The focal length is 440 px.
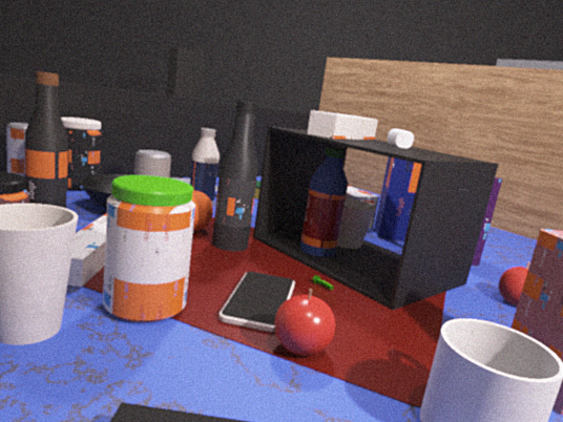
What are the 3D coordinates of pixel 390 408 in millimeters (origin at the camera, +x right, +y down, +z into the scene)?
(94, 171, 380)

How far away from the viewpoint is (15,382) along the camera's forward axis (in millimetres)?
348

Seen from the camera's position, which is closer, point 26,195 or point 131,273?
point 131,273

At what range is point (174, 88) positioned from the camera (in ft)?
6.93

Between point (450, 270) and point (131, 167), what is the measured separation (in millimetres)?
791

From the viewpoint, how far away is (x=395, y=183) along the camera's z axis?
88.3 centimetres

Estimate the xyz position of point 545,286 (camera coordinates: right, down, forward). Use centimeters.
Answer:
(26.1, 7.4, 43.5)

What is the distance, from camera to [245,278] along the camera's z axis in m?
0.58

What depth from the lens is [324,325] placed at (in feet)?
1.38

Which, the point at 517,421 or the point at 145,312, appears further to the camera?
the point at 145,312

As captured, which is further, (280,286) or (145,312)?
(280,286)

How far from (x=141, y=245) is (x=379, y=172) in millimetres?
1079

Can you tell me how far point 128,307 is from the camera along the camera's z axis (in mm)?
447

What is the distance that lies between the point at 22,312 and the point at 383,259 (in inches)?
21.43

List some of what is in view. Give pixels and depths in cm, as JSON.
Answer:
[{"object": "charger", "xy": [400, 139], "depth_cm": 68.3}, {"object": "bottle", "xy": [236, 184], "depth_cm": 67.8}, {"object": "cup", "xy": [355, 223], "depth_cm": 77.0}]

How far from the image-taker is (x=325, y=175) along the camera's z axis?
702 millimetres

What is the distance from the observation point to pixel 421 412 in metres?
0.37

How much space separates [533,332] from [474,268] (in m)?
0.37
